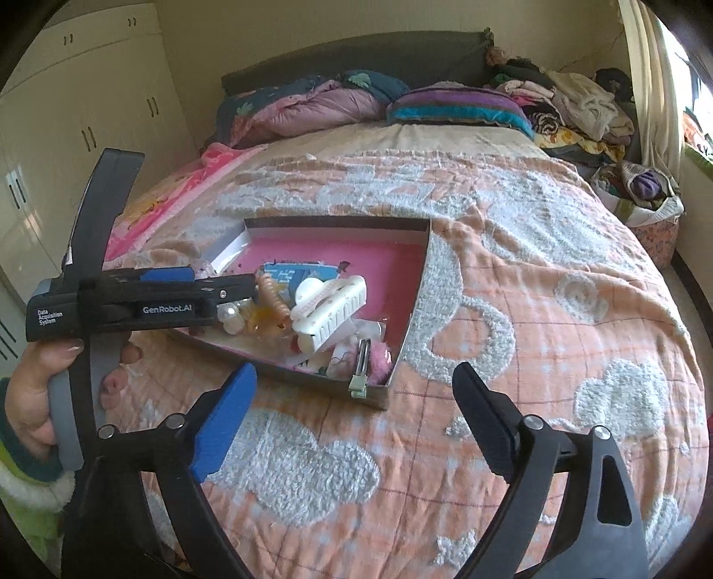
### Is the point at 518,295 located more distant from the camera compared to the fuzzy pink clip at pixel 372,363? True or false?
true

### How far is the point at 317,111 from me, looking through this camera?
The point at 317,111 sits about 1.092 m away.

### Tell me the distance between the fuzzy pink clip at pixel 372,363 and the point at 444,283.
Somewhere around 0.146 m.

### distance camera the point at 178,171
Close to 1.293 m.

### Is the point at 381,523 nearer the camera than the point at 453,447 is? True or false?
true

